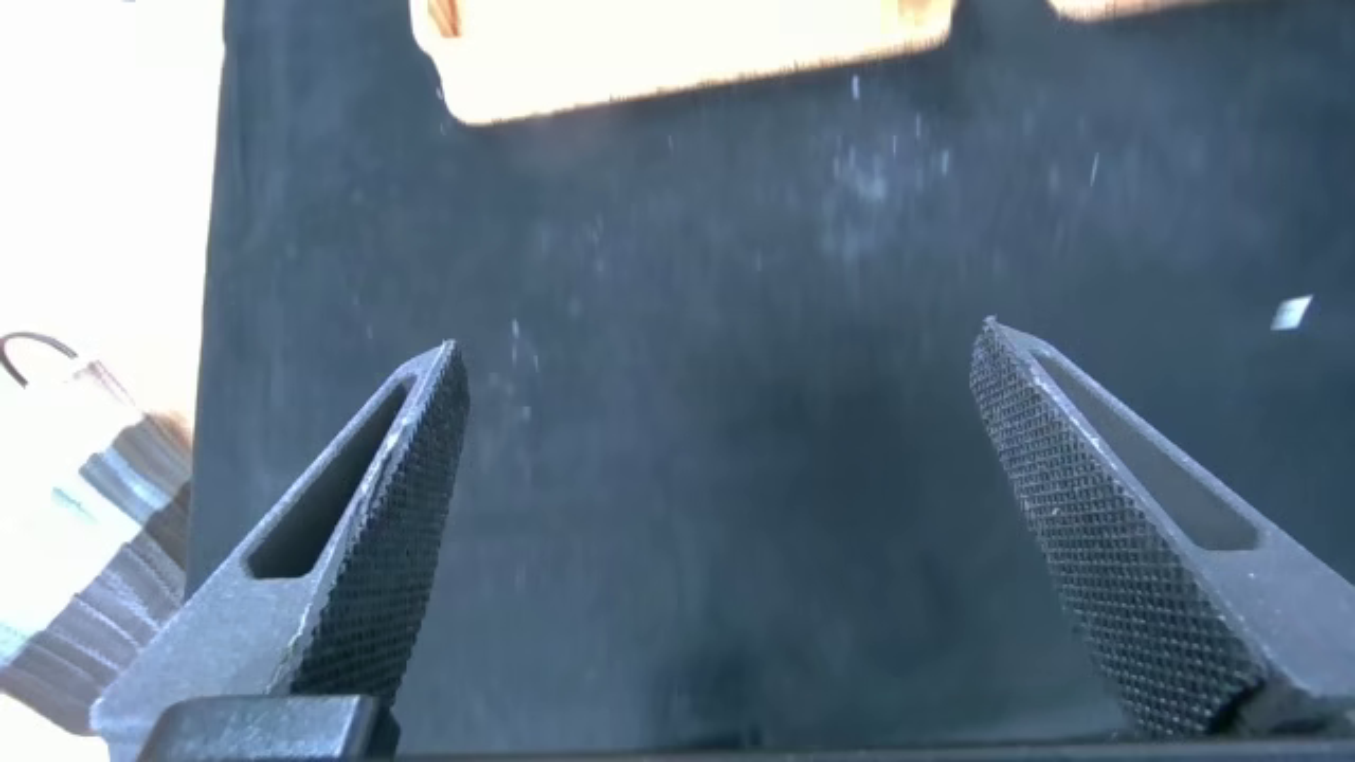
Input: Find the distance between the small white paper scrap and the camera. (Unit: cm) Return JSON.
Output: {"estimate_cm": 42.5}
